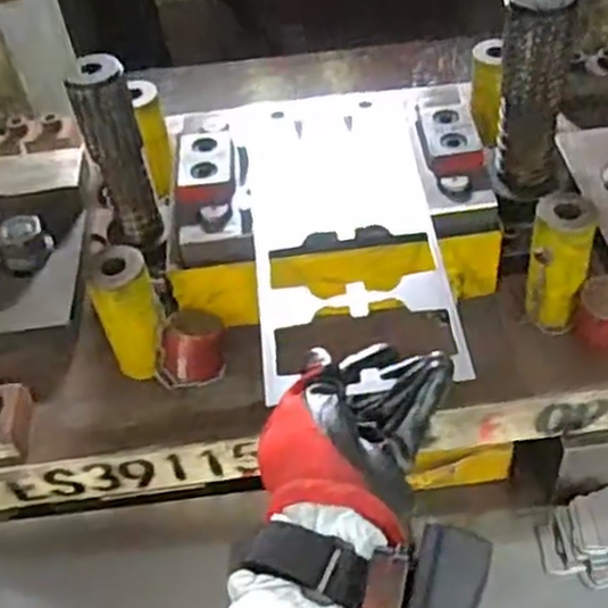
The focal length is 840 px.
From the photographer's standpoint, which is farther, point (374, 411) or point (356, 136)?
point (356, 136)

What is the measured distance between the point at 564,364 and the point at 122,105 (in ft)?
1.178

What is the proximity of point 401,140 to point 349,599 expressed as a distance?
1.236ft

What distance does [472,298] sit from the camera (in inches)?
24.67

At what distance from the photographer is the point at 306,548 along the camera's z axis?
1.194 ft

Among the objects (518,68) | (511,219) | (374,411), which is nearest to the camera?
(374,411)

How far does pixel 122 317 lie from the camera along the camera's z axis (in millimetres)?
561

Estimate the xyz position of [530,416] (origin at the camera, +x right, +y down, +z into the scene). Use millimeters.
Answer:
(157, 78, 578)

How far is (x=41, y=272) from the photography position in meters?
0.661

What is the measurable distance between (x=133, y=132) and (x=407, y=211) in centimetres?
19.8

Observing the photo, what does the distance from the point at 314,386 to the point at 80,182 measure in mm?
347

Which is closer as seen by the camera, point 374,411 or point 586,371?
point 374,411

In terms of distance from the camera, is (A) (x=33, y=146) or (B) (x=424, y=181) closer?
(B) (x=424, y=181)

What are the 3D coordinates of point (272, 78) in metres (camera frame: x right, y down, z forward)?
(-0.056, -0.398, 1.481)

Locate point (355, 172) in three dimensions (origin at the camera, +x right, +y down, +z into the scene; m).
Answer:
(0.038, -0.098, 0.619)

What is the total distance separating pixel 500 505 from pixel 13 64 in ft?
2.522

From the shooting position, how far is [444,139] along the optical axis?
60.5 cm

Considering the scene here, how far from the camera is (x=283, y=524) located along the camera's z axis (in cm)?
37.5

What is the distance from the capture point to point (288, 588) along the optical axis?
355 mm

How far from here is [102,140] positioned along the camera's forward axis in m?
0.588

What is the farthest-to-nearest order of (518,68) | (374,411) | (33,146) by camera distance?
(33,146)
(518,68)
(374,411)

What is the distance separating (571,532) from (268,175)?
347mm

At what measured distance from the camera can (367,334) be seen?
0.618m
